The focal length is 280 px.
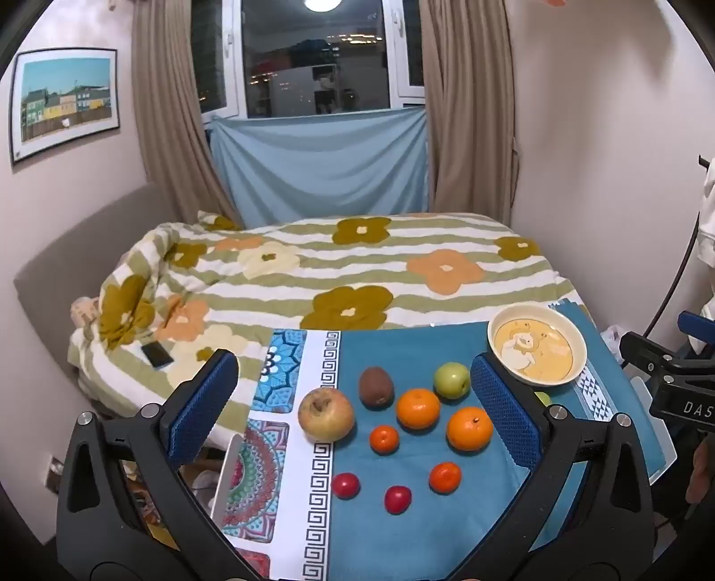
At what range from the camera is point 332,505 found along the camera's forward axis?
0.779 ft

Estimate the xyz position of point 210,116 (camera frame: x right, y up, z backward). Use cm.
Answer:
(-88.2, 95.3, -130.4)

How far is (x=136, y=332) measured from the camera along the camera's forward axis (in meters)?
0.714

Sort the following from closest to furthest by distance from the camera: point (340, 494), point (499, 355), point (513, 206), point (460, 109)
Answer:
1. point (340, 494)
2. point (499, 355)
3. point (460, 109)
4. point (513, 206)

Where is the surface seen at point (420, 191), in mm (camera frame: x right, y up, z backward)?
(403, 514, -1647)

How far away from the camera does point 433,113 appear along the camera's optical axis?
1.280m

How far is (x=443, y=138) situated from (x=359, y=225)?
2.218 ft

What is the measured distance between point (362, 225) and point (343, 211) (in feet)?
1.370

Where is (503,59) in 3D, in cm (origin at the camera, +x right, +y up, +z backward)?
(82.5, 119.5, -101.6)

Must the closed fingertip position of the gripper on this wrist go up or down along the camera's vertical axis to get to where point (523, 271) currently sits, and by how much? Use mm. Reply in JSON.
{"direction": "up", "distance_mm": 40}

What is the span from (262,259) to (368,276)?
1.497 ft

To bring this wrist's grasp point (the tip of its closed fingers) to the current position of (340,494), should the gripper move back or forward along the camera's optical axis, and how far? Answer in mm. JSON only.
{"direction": "forward", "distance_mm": 108}

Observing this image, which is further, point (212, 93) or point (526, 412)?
point (212, 93)

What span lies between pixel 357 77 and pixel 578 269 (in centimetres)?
153.4

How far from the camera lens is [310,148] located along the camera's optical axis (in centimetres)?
148.0

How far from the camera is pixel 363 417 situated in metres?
0.347

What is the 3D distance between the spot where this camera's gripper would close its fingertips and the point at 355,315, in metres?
0.697

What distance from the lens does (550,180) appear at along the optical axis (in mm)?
1035

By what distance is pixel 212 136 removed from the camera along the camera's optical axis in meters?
1.366

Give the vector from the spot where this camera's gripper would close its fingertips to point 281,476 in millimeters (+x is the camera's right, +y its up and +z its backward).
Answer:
(-94, -222, -140)

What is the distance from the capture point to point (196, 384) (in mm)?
83

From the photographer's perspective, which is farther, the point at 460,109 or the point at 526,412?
the point at 460,109

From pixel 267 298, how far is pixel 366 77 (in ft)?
4.405

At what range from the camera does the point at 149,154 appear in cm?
121.7

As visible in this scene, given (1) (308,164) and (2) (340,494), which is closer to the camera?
(2) (340,494)

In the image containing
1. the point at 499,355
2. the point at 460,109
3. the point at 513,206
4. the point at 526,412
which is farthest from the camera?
the point at 513,206

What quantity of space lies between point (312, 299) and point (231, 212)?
1.046m
